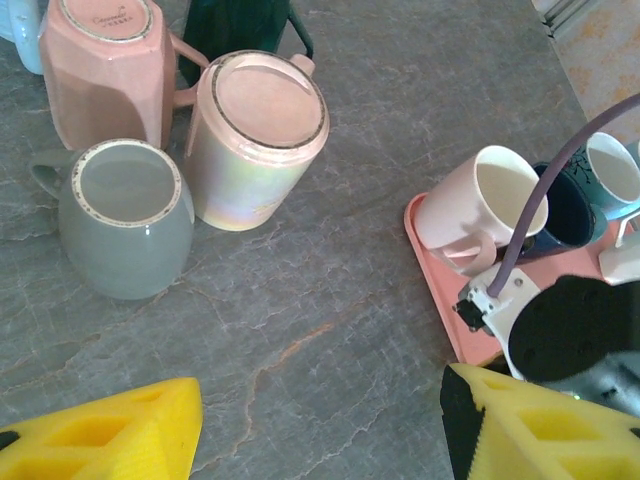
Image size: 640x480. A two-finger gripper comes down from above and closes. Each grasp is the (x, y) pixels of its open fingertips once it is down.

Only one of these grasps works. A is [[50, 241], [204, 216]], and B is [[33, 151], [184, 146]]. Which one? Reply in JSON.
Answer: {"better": "A", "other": "slips"}

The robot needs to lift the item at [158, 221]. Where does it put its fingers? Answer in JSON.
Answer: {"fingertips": [[46, 242], [197, 190]]}

